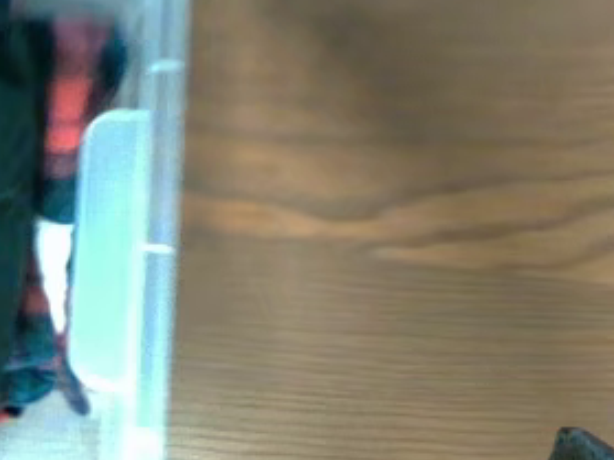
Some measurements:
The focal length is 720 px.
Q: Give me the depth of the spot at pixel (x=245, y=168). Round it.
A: I'd say 34 centimetres.
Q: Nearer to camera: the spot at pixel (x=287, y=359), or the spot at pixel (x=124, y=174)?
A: Pretty sure it's the spot at pixel (x=124, y=174).
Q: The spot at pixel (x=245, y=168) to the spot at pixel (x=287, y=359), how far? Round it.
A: approx 9 centimetres
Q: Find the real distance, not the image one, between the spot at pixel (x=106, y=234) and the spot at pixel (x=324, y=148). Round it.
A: I get 16 centimetres.
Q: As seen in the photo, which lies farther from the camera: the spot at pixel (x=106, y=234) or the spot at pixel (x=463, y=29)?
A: The spot at pixel (x=463, y=29) is farther.
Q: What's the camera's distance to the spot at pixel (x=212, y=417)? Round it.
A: Looks like 33 centimetres.
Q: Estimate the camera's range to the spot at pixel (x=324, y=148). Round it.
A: It's roughly 35 centimetres from the lens.
